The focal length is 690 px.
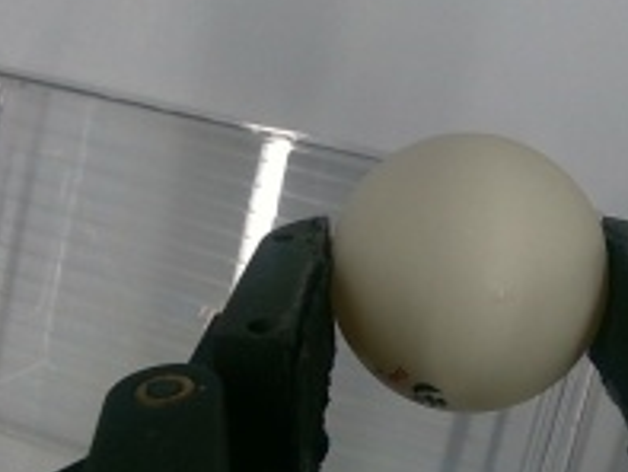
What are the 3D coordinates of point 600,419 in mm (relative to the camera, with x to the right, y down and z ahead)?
(108, 69, 249)

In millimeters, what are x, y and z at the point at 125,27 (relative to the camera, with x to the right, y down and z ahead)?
(-76, -85, 293)

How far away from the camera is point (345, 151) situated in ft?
0.88

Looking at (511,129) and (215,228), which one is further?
(215,228)

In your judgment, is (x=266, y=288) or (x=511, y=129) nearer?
(x=266, y=288)

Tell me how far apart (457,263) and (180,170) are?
0.23m

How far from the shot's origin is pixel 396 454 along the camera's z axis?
274 mm

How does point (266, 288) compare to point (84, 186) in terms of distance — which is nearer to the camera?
point (266, 288)

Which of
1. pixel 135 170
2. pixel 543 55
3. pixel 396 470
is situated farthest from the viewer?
pixel 135 170

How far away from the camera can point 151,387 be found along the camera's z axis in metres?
0.07

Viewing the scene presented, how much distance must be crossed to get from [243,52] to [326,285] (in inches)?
8.24

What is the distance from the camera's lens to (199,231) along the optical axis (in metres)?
0.29

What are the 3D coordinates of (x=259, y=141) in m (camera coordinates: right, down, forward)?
(-0.021, -0.037, 0.279)

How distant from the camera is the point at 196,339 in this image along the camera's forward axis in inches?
11.60

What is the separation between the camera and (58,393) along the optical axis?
319 mm

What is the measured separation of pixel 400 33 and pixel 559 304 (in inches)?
7.91

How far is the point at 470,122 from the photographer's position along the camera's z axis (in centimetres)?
25.4

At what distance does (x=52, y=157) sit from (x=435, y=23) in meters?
0.17

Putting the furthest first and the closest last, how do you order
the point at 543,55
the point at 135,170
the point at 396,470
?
1. the point at 135,170
2. the point at 396,470
3. the point at 543,55

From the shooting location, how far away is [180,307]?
0.971ft

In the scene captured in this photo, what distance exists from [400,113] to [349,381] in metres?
0.11

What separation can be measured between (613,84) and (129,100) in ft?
0.62

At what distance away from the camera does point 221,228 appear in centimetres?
28.7
